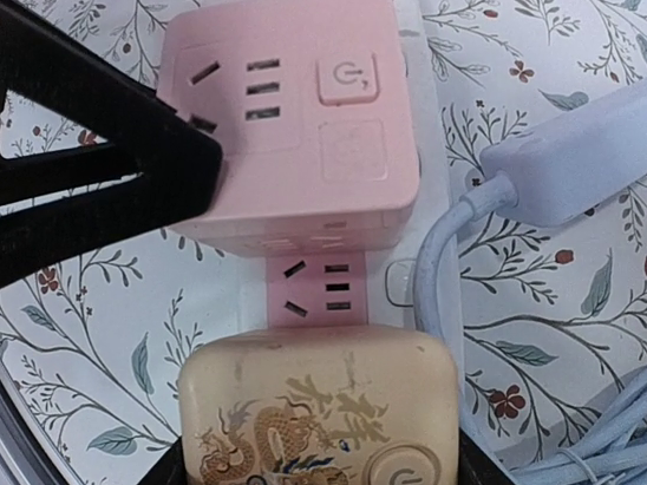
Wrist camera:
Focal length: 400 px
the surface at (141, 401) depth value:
17 centimetres
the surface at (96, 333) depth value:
18 centimetres
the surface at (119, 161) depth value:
10 centimetres
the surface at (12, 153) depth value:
20 centimetres
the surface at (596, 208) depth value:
15 centimetres
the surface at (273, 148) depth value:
8 centimetres
